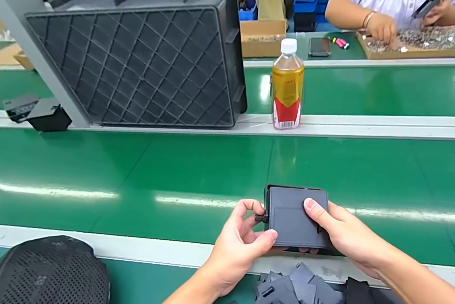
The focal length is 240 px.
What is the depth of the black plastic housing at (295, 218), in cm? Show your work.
Edge pixels: (266, 185), (332, 247)
Actual size ~ 12.9 cm
Size in pixels = sqrt((332 - 266)**2 + (247 - 185)**2) = 91 px
Distance from the camera = focal length * actual size / size in pixels = 240 * 12.9 / 91 = 34.0 cm
